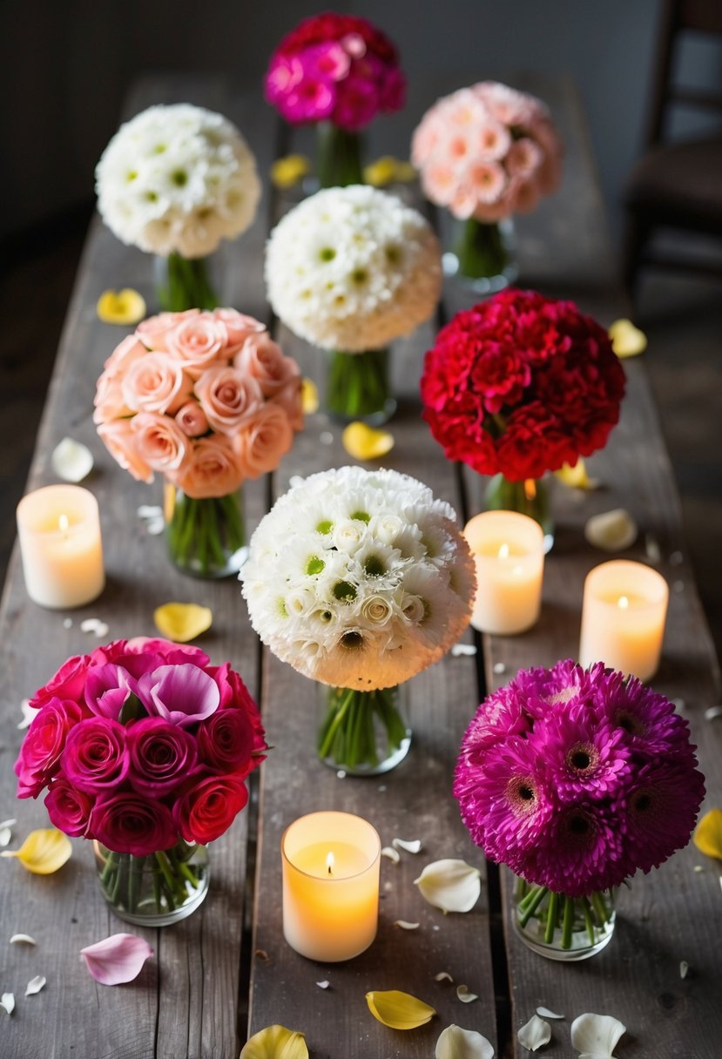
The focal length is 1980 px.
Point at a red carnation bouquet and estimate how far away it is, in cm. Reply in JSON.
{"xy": [521, 386], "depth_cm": 170.1}
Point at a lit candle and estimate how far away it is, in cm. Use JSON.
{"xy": [330, 886], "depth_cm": 141.7}
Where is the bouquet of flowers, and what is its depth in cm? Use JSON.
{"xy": [359, 596], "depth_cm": 143.8}
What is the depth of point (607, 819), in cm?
134.0
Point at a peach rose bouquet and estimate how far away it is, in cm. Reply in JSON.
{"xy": [199, 421], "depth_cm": 166.8}
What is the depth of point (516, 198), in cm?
220.3
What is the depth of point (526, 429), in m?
1.71
